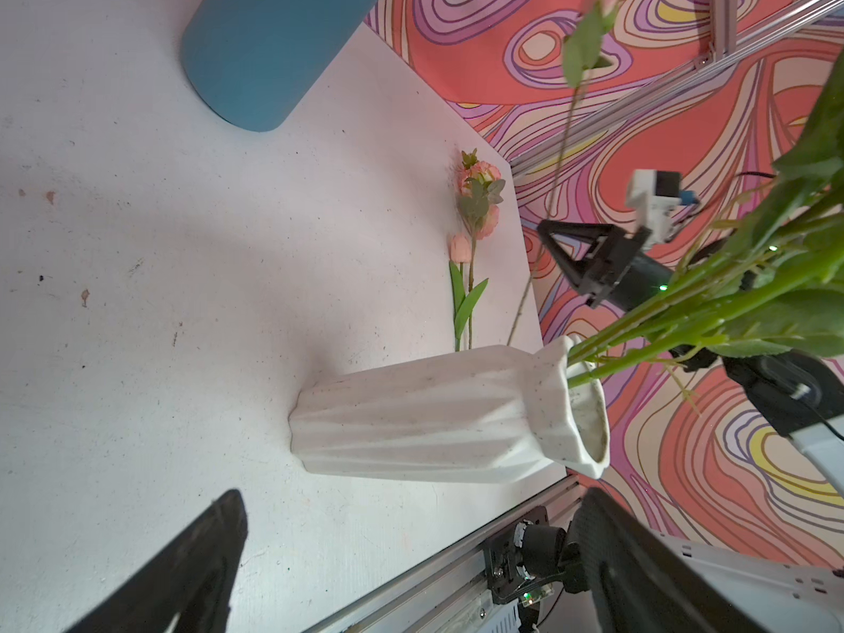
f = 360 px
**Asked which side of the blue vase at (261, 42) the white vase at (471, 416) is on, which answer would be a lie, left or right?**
left

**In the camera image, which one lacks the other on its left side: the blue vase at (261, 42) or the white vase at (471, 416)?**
the blue vase

